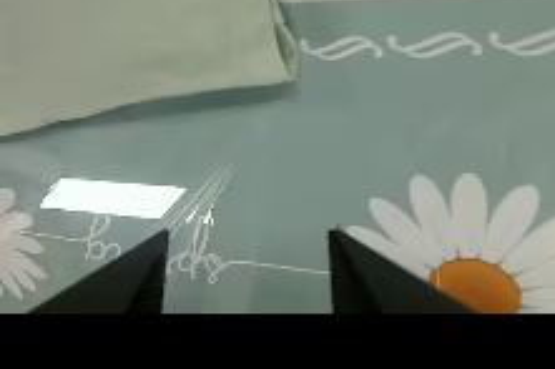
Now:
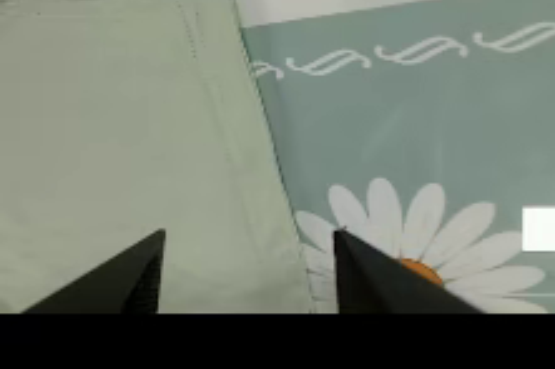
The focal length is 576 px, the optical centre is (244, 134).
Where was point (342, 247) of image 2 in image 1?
on the gripper
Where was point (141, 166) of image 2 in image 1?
[214, 132]
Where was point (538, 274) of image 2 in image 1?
out of view
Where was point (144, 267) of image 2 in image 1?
on the gripper
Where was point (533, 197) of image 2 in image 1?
out of view
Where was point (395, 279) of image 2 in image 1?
on the gripper
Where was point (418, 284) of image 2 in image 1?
on the gripper
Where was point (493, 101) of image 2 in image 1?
out of view
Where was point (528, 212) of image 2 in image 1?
out of view
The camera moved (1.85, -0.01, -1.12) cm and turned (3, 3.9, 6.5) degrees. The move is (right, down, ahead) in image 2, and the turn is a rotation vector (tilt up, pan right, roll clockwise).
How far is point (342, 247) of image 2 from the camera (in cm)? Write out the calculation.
Match in image 1: it moves with the camera, so can't triangulate
Depth ≈ 18.1 cm
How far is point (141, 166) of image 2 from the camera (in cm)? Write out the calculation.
Match in image 1: (214, 132)
Lens distortion: small
With the camera's turn undone = (214, 132) rotated by (-3, -3.9, -6.5) degrees = (176, 168)
Disparity in x = 176 - 141 = 35 px
Pixels from centre = 176 - 244 = -68 px
Depth = (focal length × move right - pixels from centre × move ahead) / disparity = (576 × 1.85 - (-68) × (-1.12)) / 35 = (1065.6 - 76.16) / 35 = 989.44 / 35 = 28.3 cm
